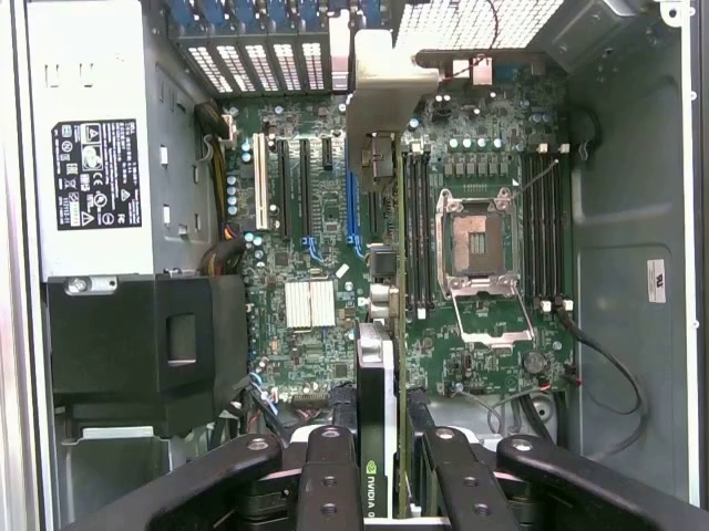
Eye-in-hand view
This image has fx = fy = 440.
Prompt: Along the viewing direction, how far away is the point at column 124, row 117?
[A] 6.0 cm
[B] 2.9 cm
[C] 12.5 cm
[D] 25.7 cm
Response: D

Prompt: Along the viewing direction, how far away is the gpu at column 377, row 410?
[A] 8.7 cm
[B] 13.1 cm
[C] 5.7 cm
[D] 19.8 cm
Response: B

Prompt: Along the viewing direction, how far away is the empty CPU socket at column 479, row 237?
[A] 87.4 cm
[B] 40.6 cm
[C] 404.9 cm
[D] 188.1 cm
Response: B

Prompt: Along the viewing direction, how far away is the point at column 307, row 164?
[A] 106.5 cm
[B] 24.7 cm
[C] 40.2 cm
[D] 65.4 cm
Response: C

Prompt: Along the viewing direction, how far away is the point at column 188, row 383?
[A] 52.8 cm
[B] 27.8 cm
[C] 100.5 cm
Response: B

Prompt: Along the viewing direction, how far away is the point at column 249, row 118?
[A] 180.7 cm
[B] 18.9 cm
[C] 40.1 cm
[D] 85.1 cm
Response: C

